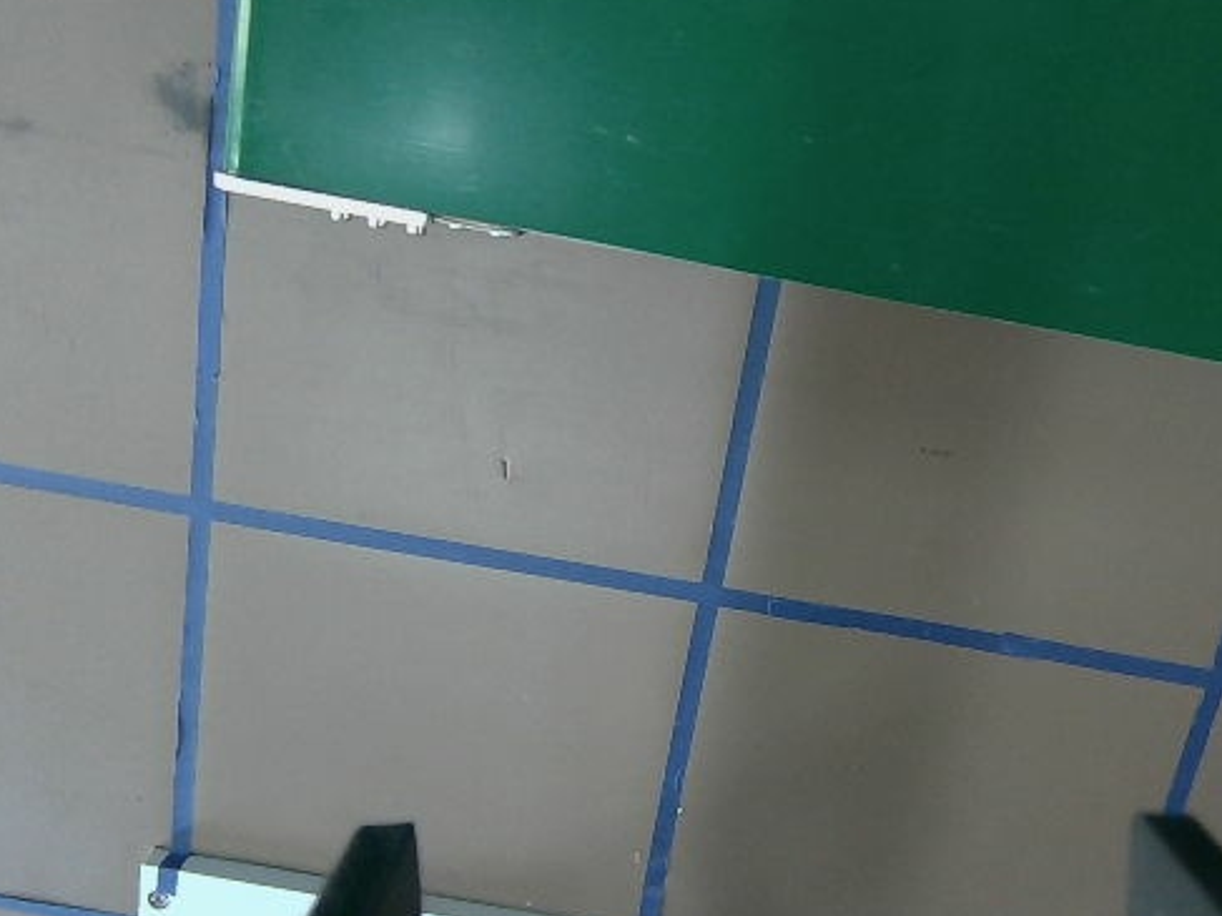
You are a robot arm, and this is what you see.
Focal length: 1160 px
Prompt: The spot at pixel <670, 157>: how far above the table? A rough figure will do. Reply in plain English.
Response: Its height is 70 millimetres.

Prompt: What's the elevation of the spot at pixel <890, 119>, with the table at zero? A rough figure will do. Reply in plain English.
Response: It's 69 millimetres up.

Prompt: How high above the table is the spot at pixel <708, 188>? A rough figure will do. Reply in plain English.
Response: Its height is 71 millimetres.

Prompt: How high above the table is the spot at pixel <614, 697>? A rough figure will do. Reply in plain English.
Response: Its height is 0 millimetres.

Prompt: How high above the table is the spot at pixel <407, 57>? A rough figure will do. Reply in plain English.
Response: Its height is 70 millimetres.

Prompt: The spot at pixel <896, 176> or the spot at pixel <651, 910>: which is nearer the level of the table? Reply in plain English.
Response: It's the spot at pixel <651, 910>.

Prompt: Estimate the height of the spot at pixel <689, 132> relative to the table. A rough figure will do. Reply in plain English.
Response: Its height is 70 millimetres.

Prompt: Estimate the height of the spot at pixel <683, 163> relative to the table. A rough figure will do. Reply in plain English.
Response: Its height is 71 millimetres.

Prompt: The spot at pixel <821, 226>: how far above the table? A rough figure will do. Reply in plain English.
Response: It's 72 millimetres up.

